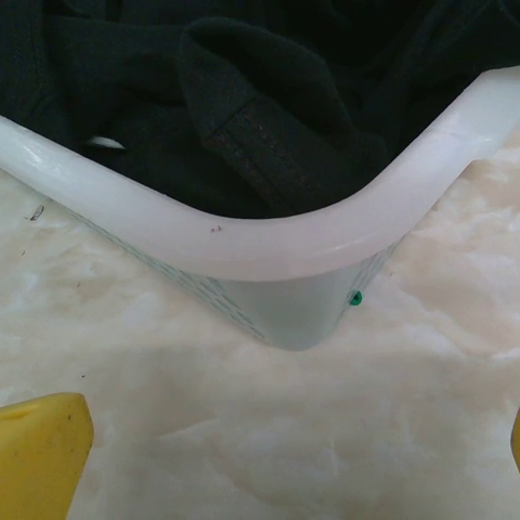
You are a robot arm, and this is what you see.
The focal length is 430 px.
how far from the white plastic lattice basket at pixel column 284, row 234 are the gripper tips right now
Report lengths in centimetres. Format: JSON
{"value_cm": 4.1}

